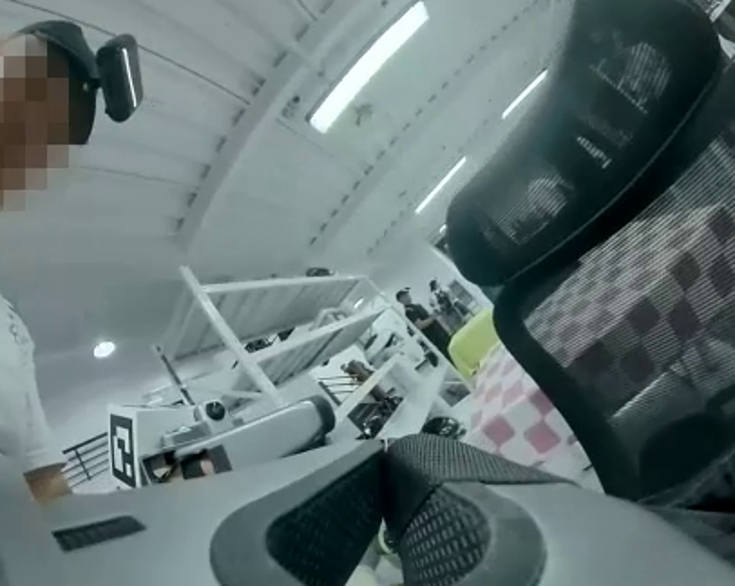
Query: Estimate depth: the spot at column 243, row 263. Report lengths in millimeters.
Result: 3033mm
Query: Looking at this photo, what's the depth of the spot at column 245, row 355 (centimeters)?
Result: 108.9cm
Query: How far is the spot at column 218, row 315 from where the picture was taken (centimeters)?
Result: 116.6cm
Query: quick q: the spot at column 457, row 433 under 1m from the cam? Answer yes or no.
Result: No
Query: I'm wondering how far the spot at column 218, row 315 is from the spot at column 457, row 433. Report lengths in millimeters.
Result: 1838mm
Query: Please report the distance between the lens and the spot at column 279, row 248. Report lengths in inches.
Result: 132.2in
